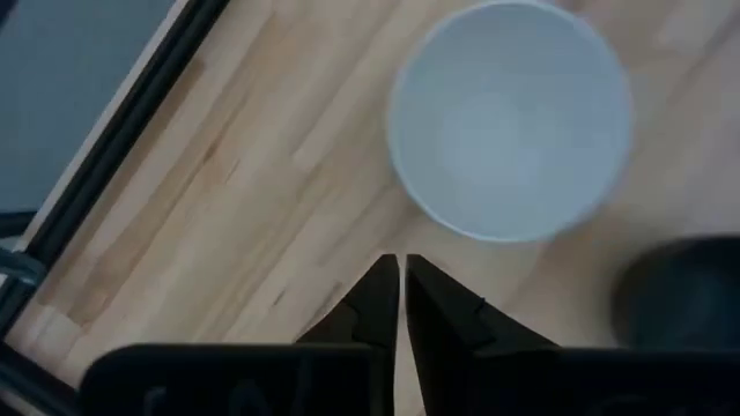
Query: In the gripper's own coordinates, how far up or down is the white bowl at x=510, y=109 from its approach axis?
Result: 3.4 cm up
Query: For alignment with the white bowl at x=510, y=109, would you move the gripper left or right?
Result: right
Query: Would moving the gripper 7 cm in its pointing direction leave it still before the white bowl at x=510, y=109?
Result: yes
